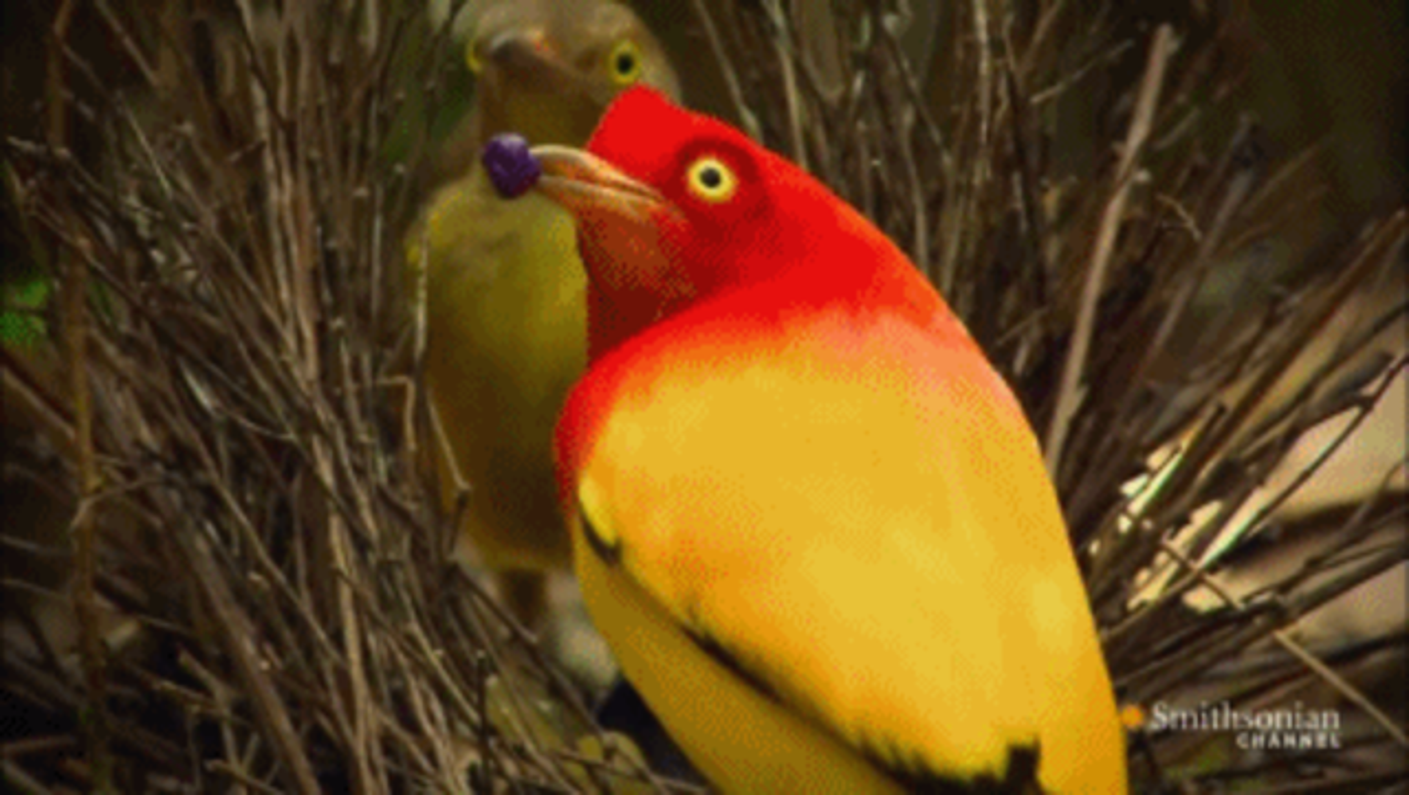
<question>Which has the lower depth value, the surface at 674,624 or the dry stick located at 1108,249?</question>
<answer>surface at 674,624</answer>
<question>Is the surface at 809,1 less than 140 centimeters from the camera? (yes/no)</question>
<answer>yes</answer>
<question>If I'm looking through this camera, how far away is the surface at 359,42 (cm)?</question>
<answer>78.4</answer>
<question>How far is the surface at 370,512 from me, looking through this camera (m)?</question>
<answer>0.713</answer>
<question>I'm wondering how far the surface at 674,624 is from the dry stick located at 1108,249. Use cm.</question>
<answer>19.6</answer>
